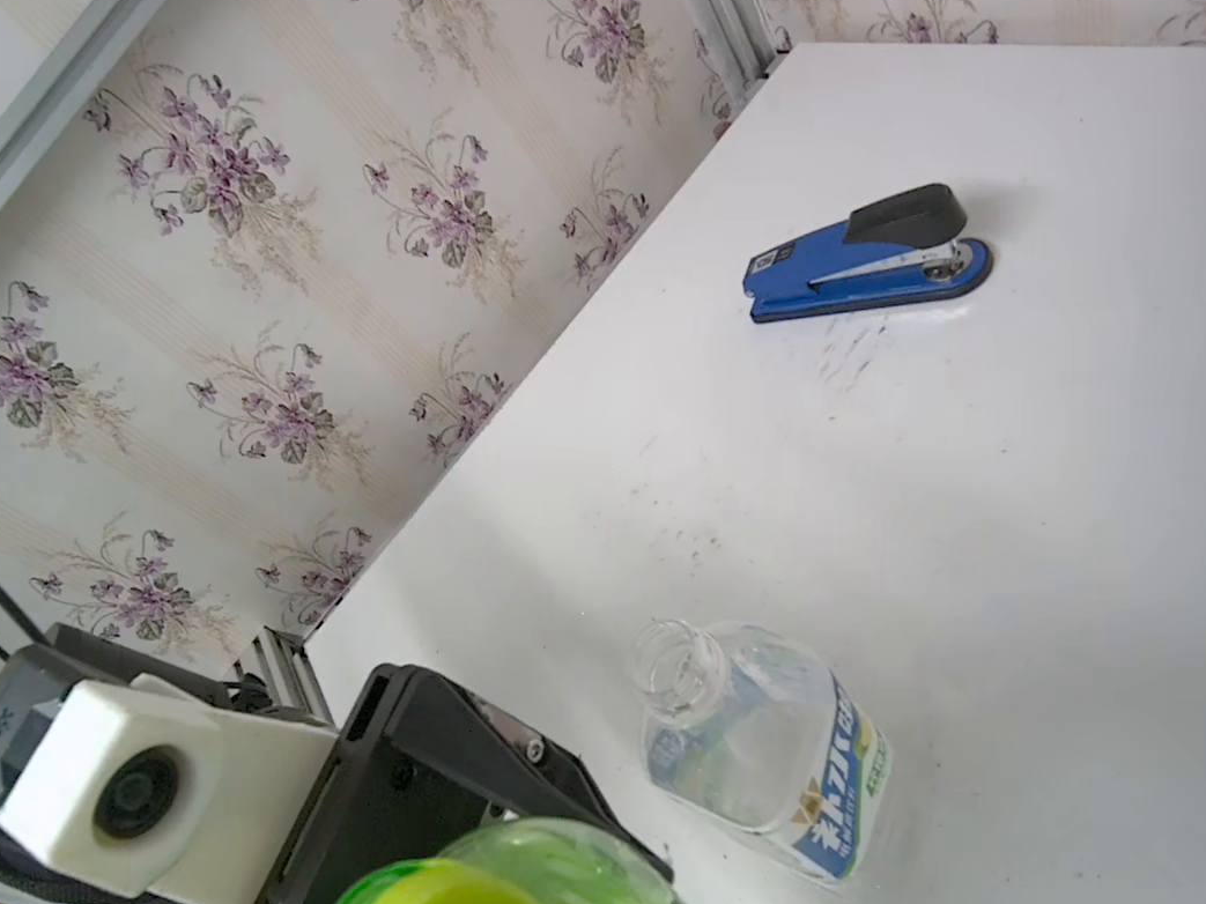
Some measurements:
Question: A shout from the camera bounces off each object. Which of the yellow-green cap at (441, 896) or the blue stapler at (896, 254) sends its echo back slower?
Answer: The blue stapler.

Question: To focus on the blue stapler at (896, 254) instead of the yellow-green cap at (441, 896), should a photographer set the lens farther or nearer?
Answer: Farther.

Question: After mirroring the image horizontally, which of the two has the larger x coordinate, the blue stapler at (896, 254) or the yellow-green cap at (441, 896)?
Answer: The yellow-green cap.

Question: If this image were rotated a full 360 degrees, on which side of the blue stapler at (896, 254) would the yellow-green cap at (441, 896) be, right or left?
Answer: Left.

